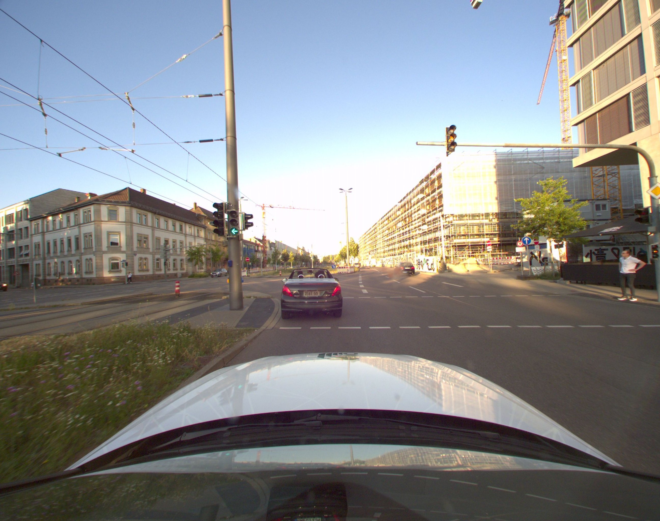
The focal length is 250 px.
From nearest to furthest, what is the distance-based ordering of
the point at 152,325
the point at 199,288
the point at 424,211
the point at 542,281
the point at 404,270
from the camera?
the point at 152,325 < the point at 542,281 < the point at 199,288 < the point at 404,270 < the point at 424,211

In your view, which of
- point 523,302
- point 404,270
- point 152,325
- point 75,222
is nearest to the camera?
point 152,325

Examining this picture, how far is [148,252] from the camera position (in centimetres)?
4228

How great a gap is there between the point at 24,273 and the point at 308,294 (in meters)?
74.5

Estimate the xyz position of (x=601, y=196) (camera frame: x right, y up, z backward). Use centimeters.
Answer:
(4213, 980, -3900)

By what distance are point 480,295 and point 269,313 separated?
9.31 metres

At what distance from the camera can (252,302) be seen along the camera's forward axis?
9939mm

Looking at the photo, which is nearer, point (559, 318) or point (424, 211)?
point (559, 318)

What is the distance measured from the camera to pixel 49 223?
1710 inches

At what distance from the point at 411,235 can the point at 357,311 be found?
63110 mm

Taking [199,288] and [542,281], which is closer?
[542,281]

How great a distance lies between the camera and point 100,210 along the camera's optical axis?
120ft

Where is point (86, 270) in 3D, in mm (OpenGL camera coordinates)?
(-38084, -1740, -37908)

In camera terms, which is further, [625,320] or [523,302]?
[523,302]

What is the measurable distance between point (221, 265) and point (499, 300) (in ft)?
238

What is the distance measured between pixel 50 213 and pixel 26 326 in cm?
6402

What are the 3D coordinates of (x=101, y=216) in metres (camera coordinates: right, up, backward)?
(-34.69, 6.28, -36.73)

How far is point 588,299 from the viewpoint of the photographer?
9.70 metres

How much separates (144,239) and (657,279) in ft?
181

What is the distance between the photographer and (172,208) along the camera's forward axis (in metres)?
53.8

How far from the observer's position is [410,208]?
70130 millimetres

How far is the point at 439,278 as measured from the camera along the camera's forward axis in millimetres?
22203

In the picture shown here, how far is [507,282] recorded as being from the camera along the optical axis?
1684 centimetres
